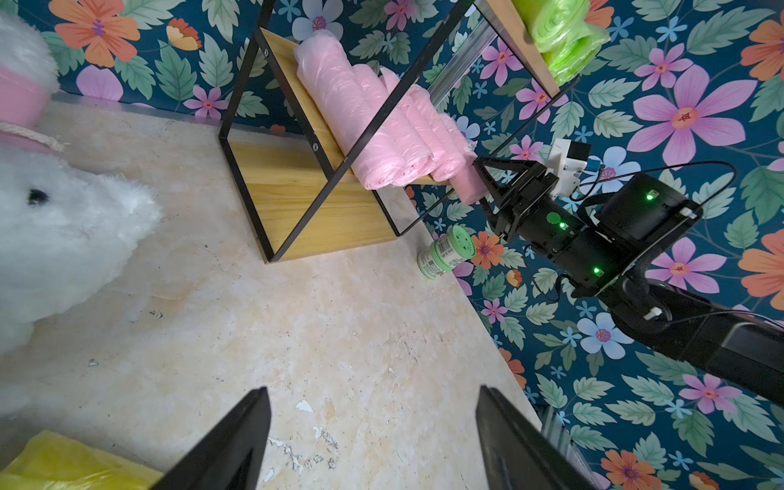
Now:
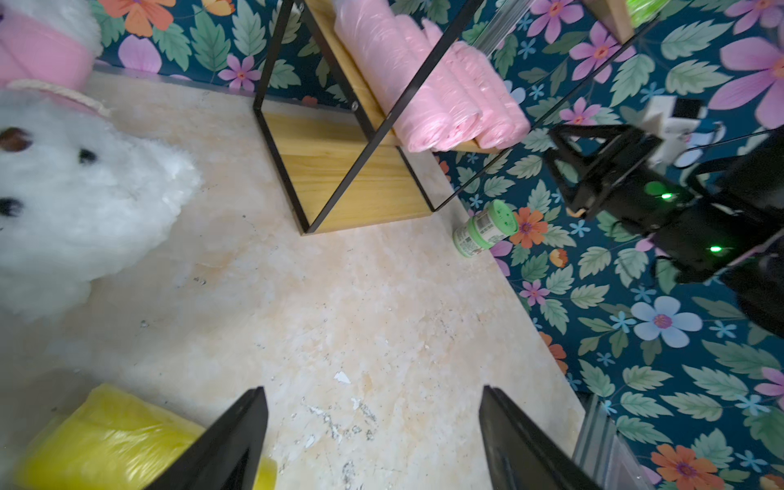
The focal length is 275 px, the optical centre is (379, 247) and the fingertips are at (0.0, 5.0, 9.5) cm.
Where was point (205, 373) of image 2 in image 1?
[159, 411]
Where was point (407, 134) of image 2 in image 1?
[363, 175]
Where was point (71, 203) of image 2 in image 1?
[18, 245]
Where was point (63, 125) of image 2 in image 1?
[13, 168]
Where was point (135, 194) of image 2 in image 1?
[88, 233]
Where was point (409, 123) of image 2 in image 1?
[364, 165]
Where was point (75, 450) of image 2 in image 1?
out of view
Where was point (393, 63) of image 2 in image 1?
[349, 111]
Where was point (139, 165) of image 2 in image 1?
[93, 203]
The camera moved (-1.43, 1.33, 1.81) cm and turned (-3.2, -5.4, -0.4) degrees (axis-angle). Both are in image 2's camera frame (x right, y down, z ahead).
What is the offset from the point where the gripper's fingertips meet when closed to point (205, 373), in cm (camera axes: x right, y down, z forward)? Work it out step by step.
In image 1: (159, 411)
Lens distortion: small
Without the rotation = (159, 411) rotated by (3.2, 5.4, 0.4) degrees = (203, 380)
Shift in y = 380 - 373 = 7 px, too small to triangulate
Depth by eye ≈ 24.3 cm
Right of the camera ≈ -15.3 cm
Down from the camera ≈ 10.5 cm
Offset = (right, down, depth) - fingertips = (-15.3, 10.5, 24.3) - (0.0, 5.0, 9.5) = (-15.3, 5.5, 14.8) cm
Between the fingers? no
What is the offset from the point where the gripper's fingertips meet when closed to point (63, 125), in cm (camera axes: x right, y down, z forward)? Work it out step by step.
In image 1: (13, 168)
Lens distortion: small, but non-square pixels can throw off triangulation
Depth by eye ≈ 17.4 cm
Right of the camera ≈ -20.0 cm
Down from the camera ≈ -7.3 cm
Offset = (right, down, depth) - fingertips = (-20.0, -7.3, 17.4) - (0.0, 5.0, 9.5) = (-20.0, -12.3, 7.9) cm
Between the fingers? no
